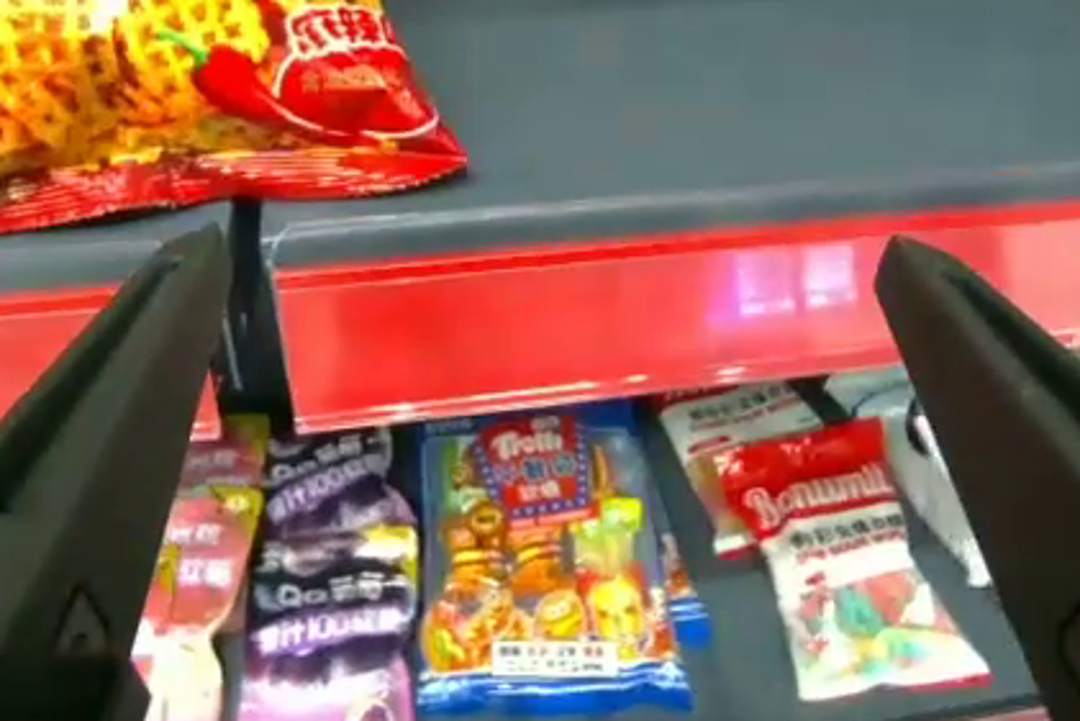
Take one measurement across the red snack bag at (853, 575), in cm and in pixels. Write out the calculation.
Actual size ≈ 15.3 cm
Opposite edges: (803, 437), (893, 683)
Size in pixels = √((893 − 803)² + (683 − 437)²) = 262 px
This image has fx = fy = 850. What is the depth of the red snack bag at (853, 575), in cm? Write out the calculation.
Distance from the camera = focal length × actual size ÷ size in pixels = 850 × 15.3 ÷ 262 = 49.6 cm
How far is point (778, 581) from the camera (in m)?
0.514
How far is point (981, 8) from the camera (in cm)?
27.2
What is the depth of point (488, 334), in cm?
19.3
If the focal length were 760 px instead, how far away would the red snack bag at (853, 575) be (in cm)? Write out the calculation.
Distance from the camera = focal length × actual size ÷ size in pixels = 760 × 15.3 ÷ 262 = 44.4 cm
